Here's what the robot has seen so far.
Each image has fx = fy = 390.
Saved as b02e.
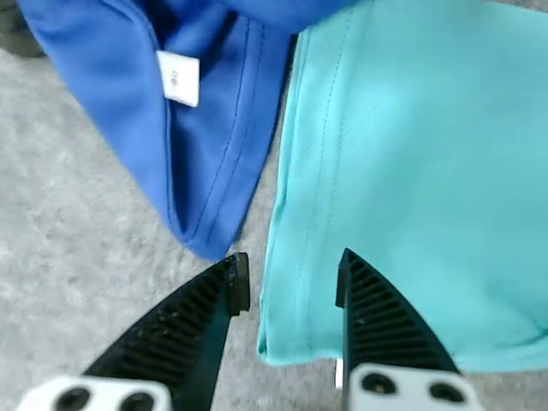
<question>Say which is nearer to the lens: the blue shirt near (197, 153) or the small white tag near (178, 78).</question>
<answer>the small white tag</answer>
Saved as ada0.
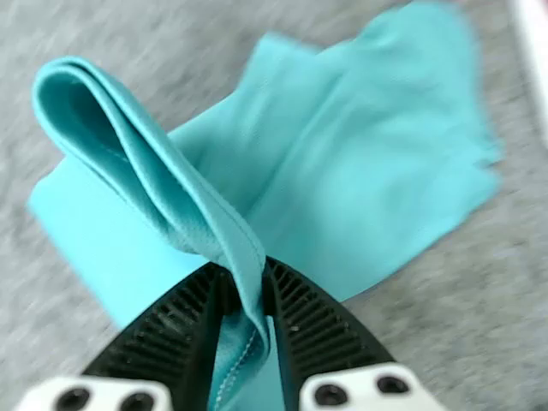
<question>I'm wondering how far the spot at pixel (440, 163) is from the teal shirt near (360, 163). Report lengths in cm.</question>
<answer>4.4 cm</answer>
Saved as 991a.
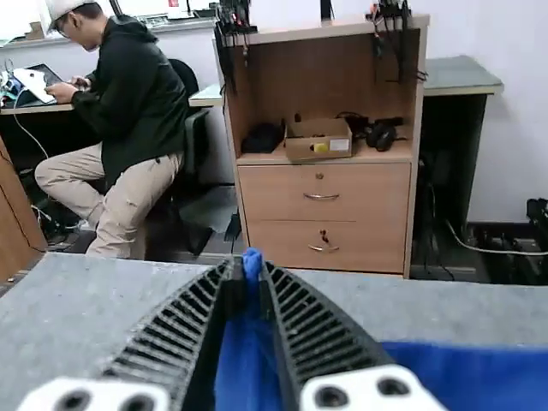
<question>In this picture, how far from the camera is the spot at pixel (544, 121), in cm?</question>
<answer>129.9 cm</answer>
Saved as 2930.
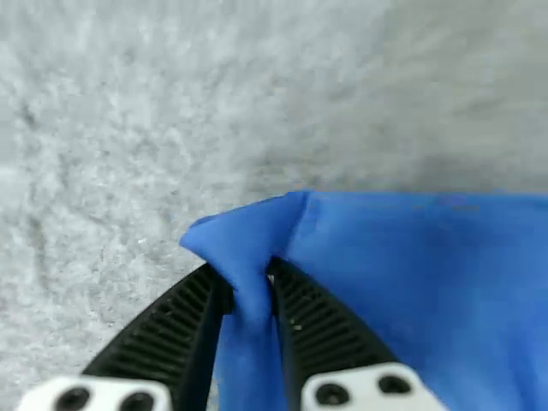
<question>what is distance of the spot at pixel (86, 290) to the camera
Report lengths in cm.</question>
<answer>15.5 cm</answer>
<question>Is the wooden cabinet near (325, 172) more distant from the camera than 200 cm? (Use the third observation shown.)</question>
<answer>no</answer>
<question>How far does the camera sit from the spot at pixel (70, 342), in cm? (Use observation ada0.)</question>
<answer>20.9 cm</answer>
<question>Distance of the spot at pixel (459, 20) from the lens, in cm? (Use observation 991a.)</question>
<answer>127.1 cm</answer>
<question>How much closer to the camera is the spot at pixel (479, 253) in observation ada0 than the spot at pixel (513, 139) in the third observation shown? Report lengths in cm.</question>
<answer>113.5 cm</answer>
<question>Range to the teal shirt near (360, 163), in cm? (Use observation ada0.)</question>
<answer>19.8 cm</answer>
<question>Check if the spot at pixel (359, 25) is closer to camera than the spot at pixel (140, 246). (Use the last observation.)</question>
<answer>yes</answer>
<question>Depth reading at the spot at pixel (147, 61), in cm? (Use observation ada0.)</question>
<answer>20.3 cm</answer>
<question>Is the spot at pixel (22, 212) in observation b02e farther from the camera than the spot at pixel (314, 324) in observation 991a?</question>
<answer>yes</answer>
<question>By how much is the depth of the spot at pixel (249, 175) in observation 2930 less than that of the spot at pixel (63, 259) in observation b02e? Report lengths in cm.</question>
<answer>2.4 cm</answer>
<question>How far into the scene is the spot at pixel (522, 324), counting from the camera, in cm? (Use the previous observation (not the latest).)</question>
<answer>36.1 cm</answer>
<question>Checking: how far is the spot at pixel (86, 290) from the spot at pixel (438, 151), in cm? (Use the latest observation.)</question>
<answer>14.6 cm</answer>
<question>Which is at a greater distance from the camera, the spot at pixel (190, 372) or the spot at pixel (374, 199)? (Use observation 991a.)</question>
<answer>the spot at pixel (374, 199)</answer>
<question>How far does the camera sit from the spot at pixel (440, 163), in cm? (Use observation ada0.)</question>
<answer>20.5 cm</answer>
